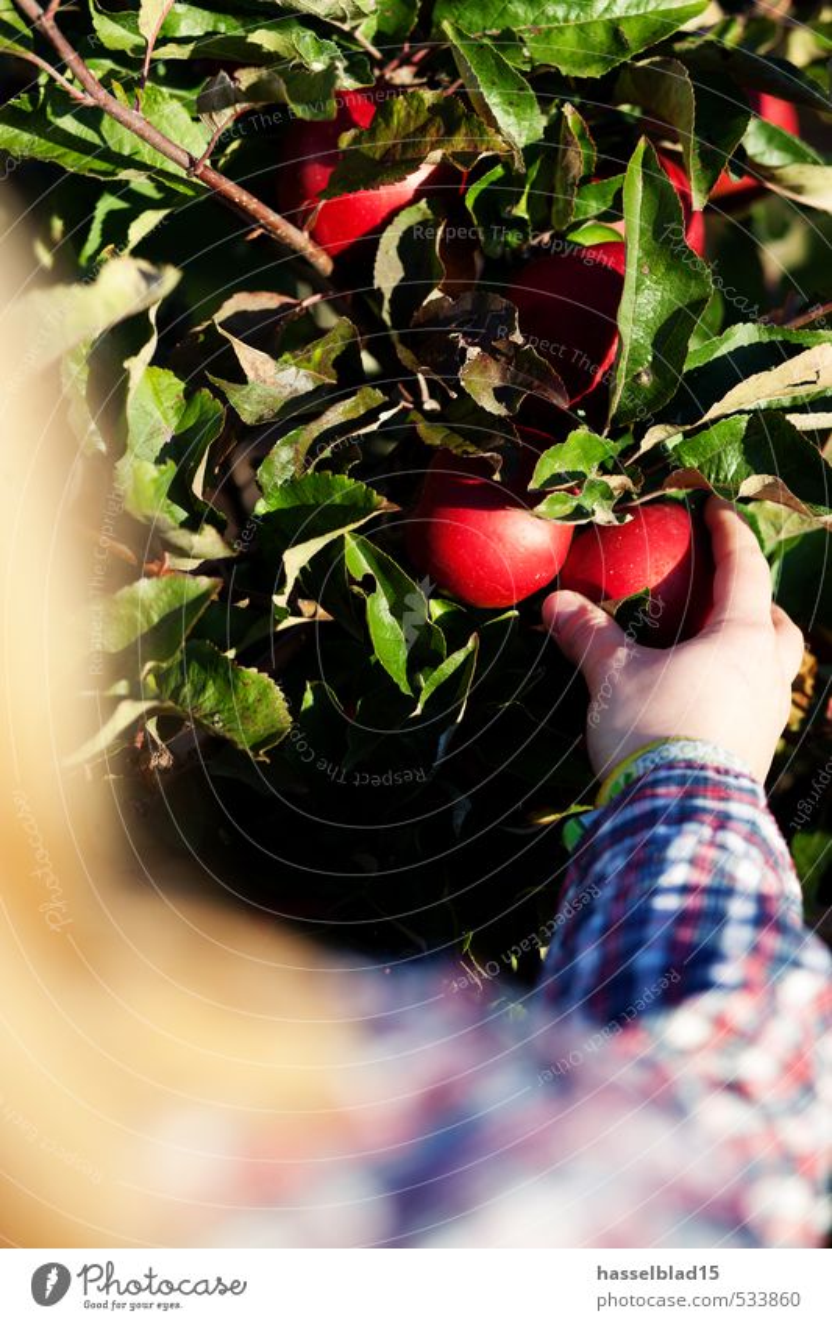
Work out how long the green leaf at (654,292) is.
9.5cm
What is the depth value of the green leaf at (654,292)?
63.8cm
